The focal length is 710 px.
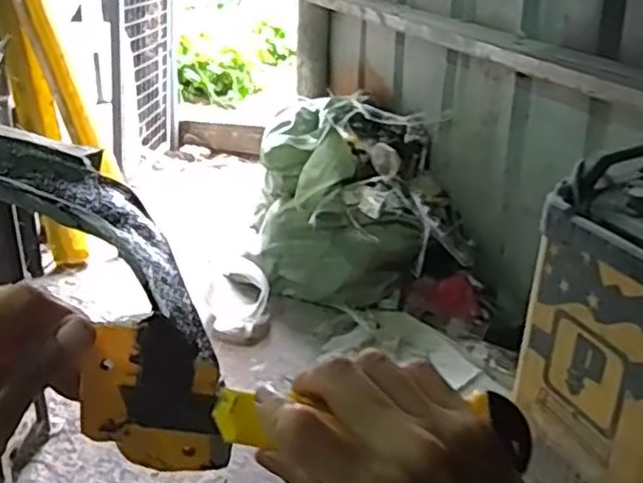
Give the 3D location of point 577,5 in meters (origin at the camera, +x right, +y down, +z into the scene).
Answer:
(0.496, -0.473, 1.474)

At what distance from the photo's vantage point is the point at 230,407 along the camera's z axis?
0.328 metres

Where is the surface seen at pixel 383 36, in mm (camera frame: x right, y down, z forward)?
(176, -599, 2072)

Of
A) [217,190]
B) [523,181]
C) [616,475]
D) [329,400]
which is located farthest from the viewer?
[217,190]

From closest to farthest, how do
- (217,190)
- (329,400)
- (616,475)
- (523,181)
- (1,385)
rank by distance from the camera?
(1,385) < (329,400) < (616,475) < (523,181) < (217,190)

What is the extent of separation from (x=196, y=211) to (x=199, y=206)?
0.181 ft

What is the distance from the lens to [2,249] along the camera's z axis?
1136mm

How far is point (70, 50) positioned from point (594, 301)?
1.768 meters

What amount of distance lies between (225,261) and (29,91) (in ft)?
2.397

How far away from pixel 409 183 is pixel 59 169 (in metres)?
1.536

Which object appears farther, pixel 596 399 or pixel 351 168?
pixel 351 168

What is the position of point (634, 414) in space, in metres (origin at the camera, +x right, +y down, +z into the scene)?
(0.404, 0.223, 1.067)

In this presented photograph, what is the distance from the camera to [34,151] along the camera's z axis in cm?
56.0

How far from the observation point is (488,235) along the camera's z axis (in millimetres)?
1848

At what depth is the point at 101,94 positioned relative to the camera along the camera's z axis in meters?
2.323

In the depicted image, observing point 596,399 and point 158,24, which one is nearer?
point 596,399

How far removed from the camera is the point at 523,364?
125.6 centimetres

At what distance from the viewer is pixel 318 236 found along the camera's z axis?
1.808 metres

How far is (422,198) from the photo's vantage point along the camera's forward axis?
1968 millimetres

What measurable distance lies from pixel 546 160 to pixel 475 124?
23.5 centimetres

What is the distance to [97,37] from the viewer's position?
7.457 ft

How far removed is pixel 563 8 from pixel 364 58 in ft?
2.586

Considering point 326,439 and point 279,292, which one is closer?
point 326,439
